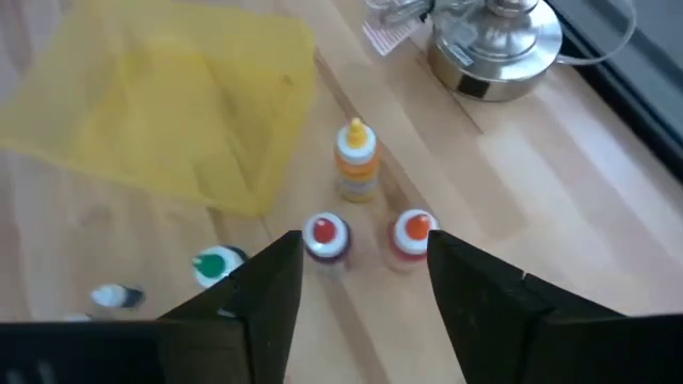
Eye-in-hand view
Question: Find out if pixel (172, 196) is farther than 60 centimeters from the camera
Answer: no

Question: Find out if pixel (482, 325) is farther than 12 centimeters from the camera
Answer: no

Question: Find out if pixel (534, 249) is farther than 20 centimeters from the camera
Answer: yes

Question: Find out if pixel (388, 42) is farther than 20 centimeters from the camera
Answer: yes

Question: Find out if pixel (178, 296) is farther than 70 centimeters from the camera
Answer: no

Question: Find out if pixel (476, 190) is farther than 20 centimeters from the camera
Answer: yes

